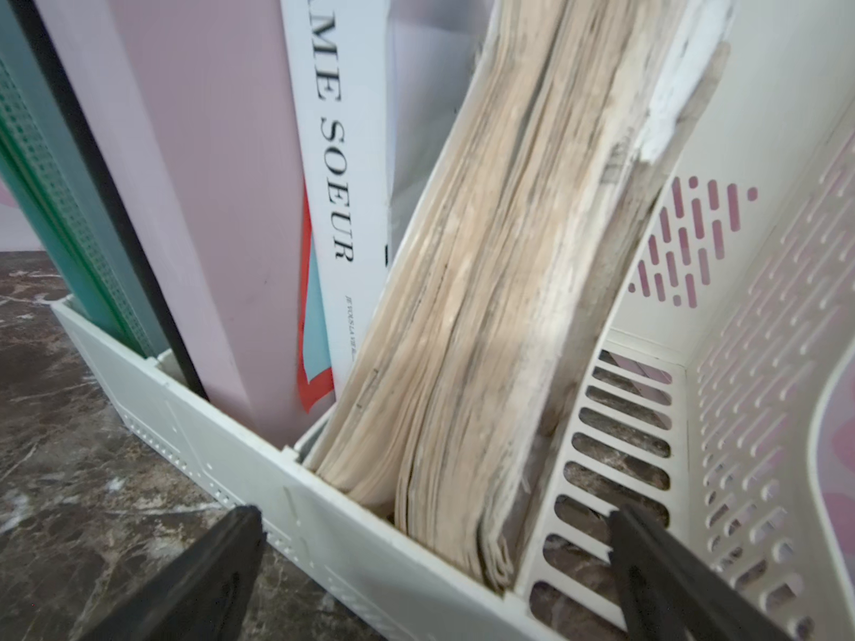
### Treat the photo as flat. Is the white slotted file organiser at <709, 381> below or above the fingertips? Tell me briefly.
The white slotted file organiser at <709, 381> appears above the fingertips in the photo.

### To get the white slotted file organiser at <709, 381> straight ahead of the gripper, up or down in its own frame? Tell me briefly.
Move the gripper down.

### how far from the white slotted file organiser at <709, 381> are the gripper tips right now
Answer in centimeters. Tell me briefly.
About 23.8 cm from the white slotted file organiser at <709, 381>.

